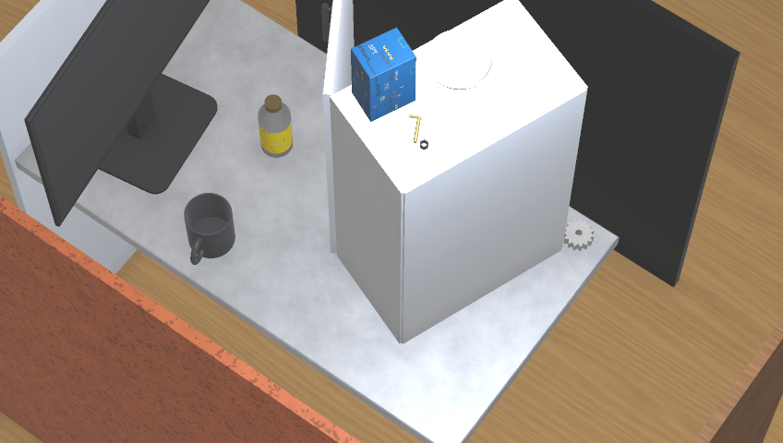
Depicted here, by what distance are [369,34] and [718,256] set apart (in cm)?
86.8

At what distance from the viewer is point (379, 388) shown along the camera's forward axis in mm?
3681

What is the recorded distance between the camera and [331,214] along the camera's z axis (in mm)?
3667

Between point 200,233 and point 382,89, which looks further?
point 200,233

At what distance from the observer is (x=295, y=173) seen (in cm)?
387.1

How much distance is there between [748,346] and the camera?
450.6cm

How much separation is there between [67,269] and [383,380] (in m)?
0.612

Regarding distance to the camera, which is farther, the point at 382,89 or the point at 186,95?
the point at 186,95

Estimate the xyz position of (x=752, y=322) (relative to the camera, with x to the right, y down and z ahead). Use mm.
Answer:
(747, 209, 4531)

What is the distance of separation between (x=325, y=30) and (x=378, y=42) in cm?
51.2

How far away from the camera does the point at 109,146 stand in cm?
373.3

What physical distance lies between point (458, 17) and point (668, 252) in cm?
66.5

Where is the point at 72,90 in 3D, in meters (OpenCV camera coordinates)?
(-0.507, -0.207, 3.474)

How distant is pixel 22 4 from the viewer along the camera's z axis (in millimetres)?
4889

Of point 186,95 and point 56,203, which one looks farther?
point 186,95

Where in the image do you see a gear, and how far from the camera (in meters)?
[578, 230], 3.802 meters

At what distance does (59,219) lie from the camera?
3.664m

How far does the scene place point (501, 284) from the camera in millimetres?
3766

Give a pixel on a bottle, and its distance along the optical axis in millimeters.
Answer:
[275,127], 3793 millimeters
